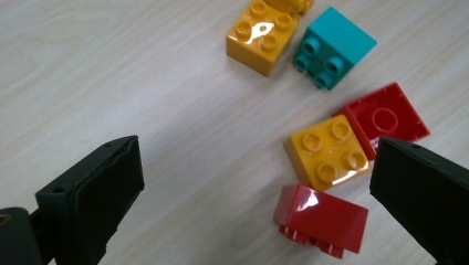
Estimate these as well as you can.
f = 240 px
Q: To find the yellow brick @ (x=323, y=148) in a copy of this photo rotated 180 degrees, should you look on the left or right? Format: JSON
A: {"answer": "left"}
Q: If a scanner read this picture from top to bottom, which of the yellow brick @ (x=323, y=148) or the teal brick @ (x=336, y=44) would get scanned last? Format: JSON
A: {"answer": "the yellow brick"}
